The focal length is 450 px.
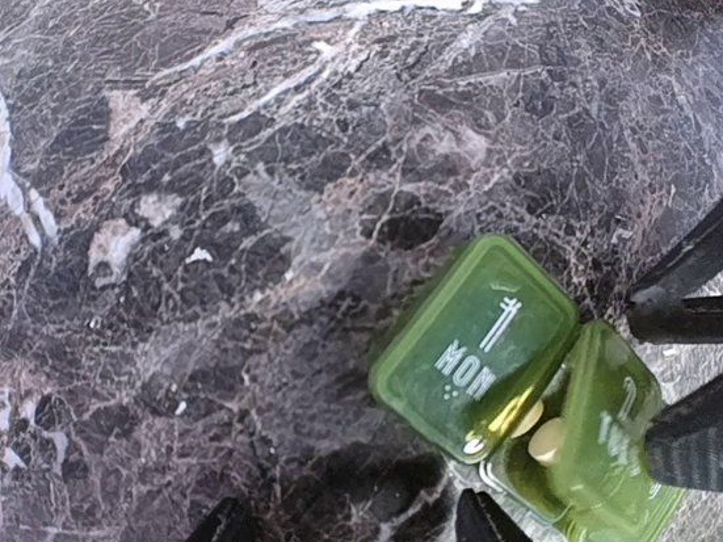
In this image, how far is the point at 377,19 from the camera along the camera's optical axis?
11.3 cm

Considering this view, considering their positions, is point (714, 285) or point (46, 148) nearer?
point (46, 148)

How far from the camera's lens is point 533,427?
81mm

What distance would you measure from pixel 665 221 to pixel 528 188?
5.3cm

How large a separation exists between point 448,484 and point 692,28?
199mm

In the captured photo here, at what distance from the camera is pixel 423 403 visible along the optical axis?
78mm

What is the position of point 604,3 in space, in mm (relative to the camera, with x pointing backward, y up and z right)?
(-128, 97, 89)

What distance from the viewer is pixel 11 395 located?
0.287 feet

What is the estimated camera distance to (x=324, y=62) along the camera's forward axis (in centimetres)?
10.9

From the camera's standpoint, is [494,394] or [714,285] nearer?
[494,394]

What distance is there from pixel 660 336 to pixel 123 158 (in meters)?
0.14

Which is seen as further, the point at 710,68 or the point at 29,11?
the point at 710,68

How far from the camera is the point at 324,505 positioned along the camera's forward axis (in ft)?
0.32

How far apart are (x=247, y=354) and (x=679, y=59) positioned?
183mm

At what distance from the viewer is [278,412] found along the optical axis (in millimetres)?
98

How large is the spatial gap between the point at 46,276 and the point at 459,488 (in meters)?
0.12

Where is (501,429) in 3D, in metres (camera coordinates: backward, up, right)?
(-0.080, -0.030, 0.027)

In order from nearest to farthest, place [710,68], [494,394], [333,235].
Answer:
[494,394], [333,235], [710,68]

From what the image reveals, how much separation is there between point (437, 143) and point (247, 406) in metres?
0.08

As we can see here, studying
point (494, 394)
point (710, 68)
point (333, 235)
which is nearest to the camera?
point (494, 394)

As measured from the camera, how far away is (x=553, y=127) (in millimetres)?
117

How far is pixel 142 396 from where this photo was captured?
0.306 feet

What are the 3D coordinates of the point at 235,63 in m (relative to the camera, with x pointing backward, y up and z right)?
(-0.105, 0.054, -0.032)
